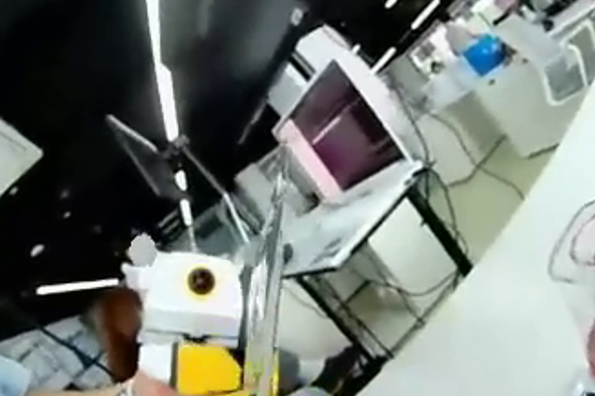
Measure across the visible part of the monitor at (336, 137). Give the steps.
Actual size ≈ 21.4 cm
Edge pixels: (303, 94), (367, 178)
Apparent size = √((367 - 303)² + (178 - 94)²) = 106 px
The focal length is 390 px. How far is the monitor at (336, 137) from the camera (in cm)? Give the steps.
Distance = focal length × actual size / apparent size = 390 × 21.4 / 106 = 78.7 cm
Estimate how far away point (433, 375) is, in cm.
33.8
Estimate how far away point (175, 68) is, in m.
1.02
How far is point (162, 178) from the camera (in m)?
1.34
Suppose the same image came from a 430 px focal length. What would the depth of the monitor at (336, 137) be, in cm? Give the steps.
Distance = focal length × actual size / apparent size = 430 × 21.4 / 106 = 86.8 cm
